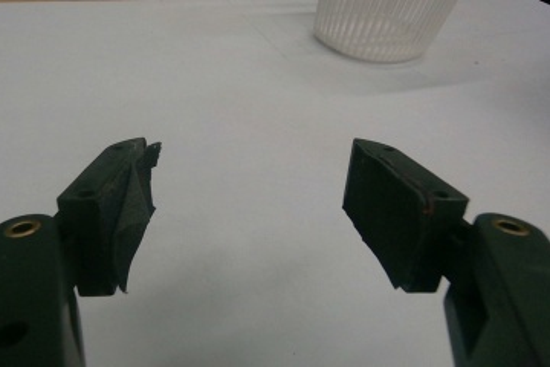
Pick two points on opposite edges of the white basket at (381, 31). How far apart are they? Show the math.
Real size ≈ 11.6 cm
Edges: (315, 31), (437, 31)
Size in the image = 437 - 315 = 122 px
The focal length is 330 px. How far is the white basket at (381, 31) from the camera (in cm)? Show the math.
Distance = focal length × real size / size in the image = 330 × 11.6 / 122 = 31.4 cm
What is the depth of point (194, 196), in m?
0.187
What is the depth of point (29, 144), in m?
0.202
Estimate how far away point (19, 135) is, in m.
0.207
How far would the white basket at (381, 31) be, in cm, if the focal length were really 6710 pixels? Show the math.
Distance = focal length × real size / size in the image = 6710 × 11.6 / 122 = 638.0 cm
